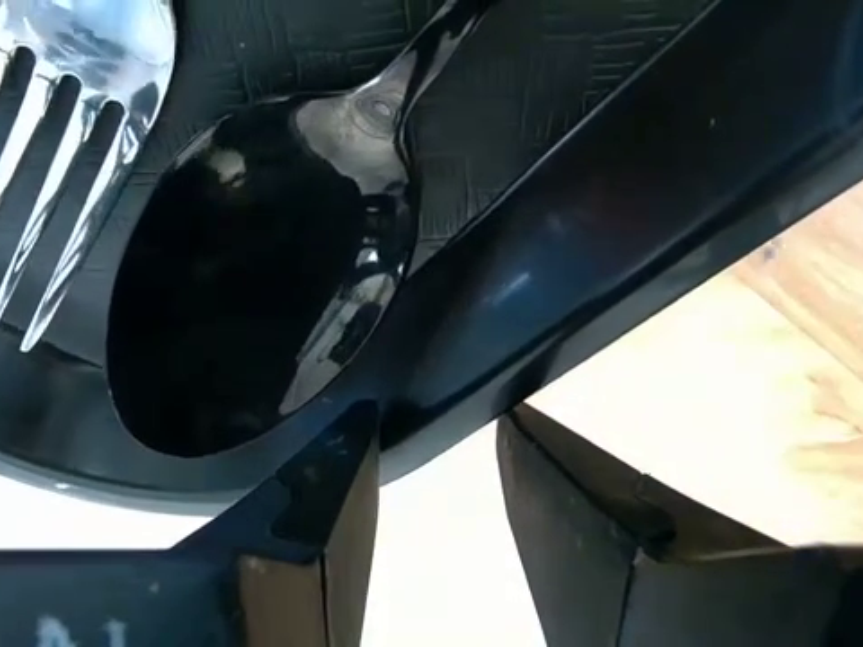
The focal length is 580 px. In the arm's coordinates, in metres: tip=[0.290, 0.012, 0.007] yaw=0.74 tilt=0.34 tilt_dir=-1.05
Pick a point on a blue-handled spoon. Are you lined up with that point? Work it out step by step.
Blue-handled spoon: pixel (247, 270)
Going straight down, the gripper lands at: (448, 430)
Error right in the image ~ -0.039 m
Error up in the image ~ 0.024 m
Image right, in the arm's axes = (cos(yaw), sin(yaw)) = (cos(0.74), sin(0.74)) = (0.738, 0.674)
Image up, in the arm's axes = (-sin(yaw), cos(yaw)) = (-0.674, 0.738)
Move = error right * image right + error up * image up = -0.039 * (0.738, 0.674) + 0.024 * (-0.674, 0.738) = (-0.045, -0.009) m
Goal = tip + move = (0.290, 0.012) + (-0.045, -0.009) = (0.245, 0.003) m
Length of the move = sqrt((-0.045)**2 + (-0.009)**2) = 0.046 m
Lined up (within 0.02 m)? 0.046 >= 0.02, so no
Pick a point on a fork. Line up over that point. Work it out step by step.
Fork: pixel (94, 40)
Going straight down, the gripper lands at: (448, 430)
Error right in the image ~ -0.055 m
Error up in the image ~ 0.064 m
Image right, in the arm's axes = (cos(yaw), sin(yaw)) = (cos(0.74), sin(0.74)) = (0.738, 0.674)
Image up, in the arm's axes = (-sin(yaw), cos(yaw)) = (-0.674, 0.738)
Move = error right * image right + error up * image up = -0.055 * (0.738, 0.674) + 0.064 * (-0.674, 0.738) = (-0.084, 0.010) m
Goal = tip + move = (0.290, 0.012) + (-0.084, 0.010) = (0.206, 0.022) m
Length of the move = sqrt((-0.084)**2 + 0.010**2) = 0.085 m
Lined up already (within 0.02 m)? 0.085 >= 0.02, so no
